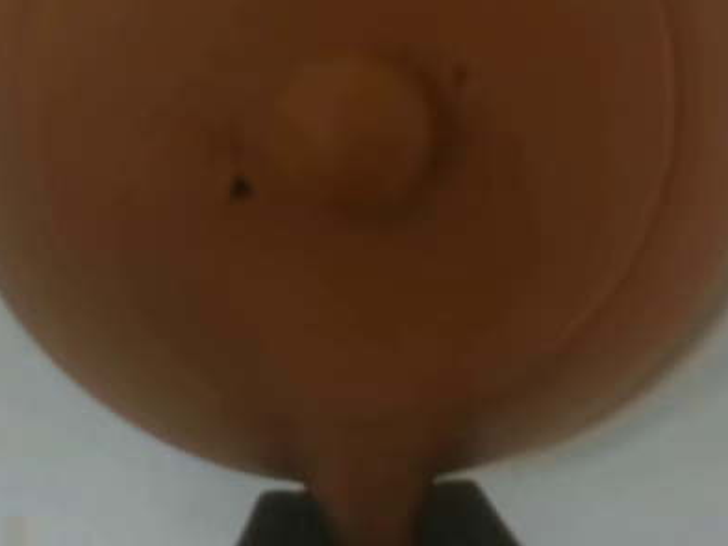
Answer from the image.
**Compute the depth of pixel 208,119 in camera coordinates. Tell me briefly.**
5.8 inches or so.

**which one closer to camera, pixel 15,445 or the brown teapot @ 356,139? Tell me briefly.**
The brown teapot @ 356,139 is nearer the lens.

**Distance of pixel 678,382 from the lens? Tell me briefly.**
Pixel 678,382 sits about 6.7 inches away.

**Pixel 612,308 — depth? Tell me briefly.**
Somewhere near 6.2 inches.

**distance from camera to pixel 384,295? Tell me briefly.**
Approximately 5.9 inches.

